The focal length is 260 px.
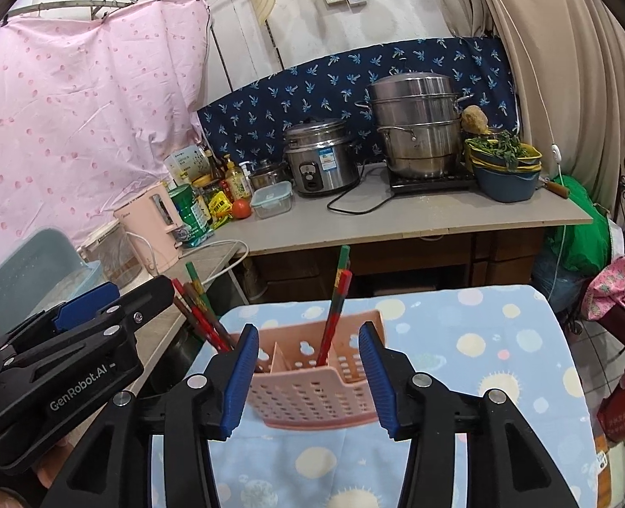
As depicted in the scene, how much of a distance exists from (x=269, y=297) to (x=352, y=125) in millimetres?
794

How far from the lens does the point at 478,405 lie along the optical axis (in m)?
0.063

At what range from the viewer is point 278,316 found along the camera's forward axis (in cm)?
52.7

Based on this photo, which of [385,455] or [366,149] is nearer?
[385,455]

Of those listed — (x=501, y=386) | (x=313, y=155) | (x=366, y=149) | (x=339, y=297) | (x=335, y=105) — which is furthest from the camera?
(x=366, y=149)

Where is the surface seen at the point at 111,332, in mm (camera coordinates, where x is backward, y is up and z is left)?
(-64, -25, 65)

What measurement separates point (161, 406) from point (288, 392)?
0.212m

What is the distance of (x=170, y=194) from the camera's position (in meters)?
0.803

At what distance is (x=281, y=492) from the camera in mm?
225

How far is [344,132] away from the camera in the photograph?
864 mm

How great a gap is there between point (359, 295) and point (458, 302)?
0.656 meters

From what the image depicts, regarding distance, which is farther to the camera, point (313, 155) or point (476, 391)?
point (313, 155)

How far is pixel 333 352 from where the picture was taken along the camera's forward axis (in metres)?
0.297

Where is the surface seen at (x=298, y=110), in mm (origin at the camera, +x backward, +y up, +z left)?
(-1033, 626, 60)

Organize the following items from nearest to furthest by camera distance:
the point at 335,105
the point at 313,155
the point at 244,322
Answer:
the point at 244,322 → the point at 313,155 → the point at 335,105

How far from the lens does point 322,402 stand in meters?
0.259

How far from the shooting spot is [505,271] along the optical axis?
0.709 m

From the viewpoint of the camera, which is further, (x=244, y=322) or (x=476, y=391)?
(x=244, y=322)

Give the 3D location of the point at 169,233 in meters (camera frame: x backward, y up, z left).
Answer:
(-0.733, 0.067, 0.443)

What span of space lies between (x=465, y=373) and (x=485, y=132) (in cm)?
80.9

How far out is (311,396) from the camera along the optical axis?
25.3 centimetres

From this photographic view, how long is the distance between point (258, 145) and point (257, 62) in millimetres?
441

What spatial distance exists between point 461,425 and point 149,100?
1.254 metres
